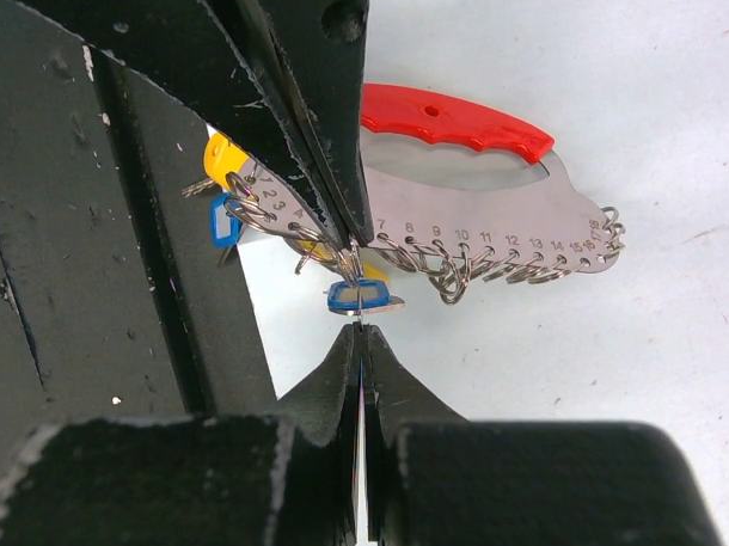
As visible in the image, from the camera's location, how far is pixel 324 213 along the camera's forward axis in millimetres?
126

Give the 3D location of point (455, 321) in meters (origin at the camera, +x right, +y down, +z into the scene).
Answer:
(0.044, 0.024, 0.226)

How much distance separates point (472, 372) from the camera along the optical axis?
0.229 meters

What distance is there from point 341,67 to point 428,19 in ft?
0.496

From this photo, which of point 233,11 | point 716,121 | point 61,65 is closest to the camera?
point 233,11

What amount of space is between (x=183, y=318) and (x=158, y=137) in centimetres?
8.7

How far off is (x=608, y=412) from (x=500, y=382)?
60mm

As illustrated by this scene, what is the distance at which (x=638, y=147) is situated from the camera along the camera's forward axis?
223mm

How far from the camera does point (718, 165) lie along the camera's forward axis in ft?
0.742

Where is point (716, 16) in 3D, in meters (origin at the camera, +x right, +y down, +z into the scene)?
(0.165, -0.121, 0.220)

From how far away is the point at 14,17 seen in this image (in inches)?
7.89

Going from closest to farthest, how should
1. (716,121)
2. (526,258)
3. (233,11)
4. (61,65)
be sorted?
1. (233,11)
2. (526,258)
3. (61,65)
4. (716,121)

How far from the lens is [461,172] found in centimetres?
22.0

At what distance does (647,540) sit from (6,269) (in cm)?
25.5

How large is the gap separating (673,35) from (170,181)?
0.247 meters

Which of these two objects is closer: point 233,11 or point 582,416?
point 233,11

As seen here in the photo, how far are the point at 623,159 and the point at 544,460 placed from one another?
232 mm

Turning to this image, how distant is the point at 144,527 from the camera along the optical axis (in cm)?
3.0

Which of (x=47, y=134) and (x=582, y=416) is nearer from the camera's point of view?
(x=47, y=134)

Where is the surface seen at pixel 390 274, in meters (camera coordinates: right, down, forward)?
(0.012, 0.001, 0.221)

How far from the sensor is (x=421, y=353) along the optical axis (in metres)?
0.227

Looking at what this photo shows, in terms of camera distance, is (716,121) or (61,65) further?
(716,121)

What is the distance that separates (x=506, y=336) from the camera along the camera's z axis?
228mm
